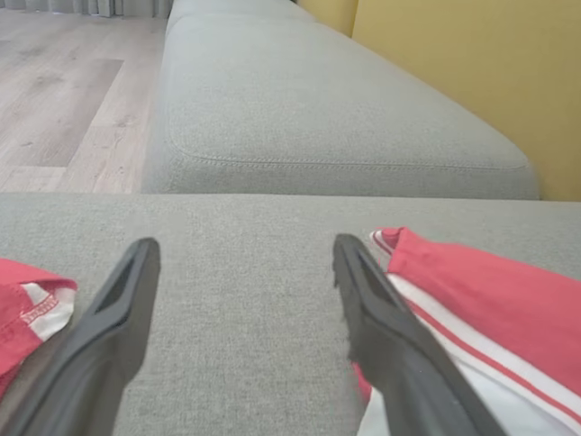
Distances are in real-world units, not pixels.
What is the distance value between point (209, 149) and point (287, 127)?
115mm

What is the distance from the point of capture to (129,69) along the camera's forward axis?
6.568 feet

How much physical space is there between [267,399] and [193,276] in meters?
0.100

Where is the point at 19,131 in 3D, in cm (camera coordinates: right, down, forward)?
(-84.3, -26.9, 128.1)

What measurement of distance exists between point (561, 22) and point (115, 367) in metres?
0.819

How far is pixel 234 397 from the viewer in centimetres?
20.9

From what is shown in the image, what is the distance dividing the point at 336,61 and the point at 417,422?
92.6cm

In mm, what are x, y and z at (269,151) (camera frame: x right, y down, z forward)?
(-27, -85, 564)

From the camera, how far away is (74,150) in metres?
1.224

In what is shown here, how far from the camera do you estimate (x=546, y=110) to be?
711mm

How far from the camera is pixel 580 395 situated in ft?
0.669

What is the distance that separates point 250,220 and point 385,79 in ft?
1.988

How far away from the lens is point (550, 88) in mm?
703

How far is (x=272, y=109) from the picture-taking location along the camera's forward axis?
25.03 inches

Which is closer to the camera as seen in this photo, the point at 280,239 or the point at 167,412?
the point at 167,412

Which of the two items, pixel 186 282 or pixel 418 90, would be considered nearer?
pixel 186 282

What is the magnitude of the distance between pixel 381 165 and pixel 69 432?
1.846 ft

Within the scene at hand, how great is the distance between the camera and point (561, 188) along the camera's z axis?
0.691 metres

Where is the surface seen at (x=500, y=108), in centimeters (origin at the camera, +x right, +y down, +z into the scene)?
(36.6, -19.3, 80.8)

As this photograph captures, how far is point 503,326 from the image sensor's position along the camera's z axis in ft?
0.709

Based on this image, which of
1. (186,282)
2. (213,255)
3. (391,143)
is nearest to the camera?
(186,282)

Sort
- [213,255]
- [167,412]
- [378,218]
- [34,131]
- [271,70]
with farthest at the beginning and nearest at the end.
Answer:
1. [34,131]
2. [271,70]
3. [378,218]
4. [213,255]
5. [167,412]

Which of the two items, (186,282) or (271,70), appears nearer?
(186,282)
